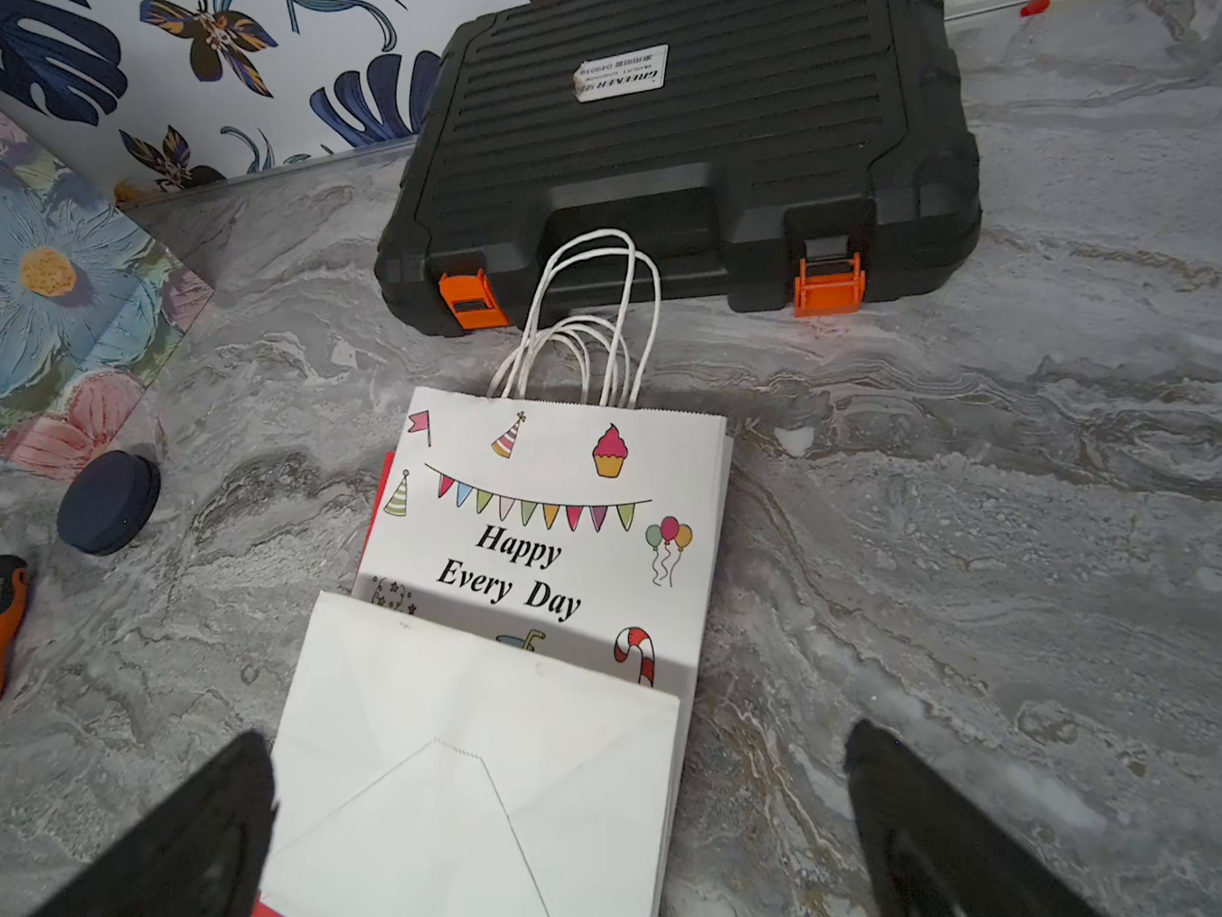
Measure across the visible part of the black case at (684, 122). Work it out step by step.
Real size: about 36.2 cm
Endpoints: (416, 145), (959, 99)
Apparent size = sqrt((959 - 416)^2 + (145 - 99)^2) = 545 px
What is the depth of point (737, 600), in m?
0.320
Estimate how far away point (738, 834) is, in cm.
27.5
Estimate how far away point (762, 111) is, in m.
0.371
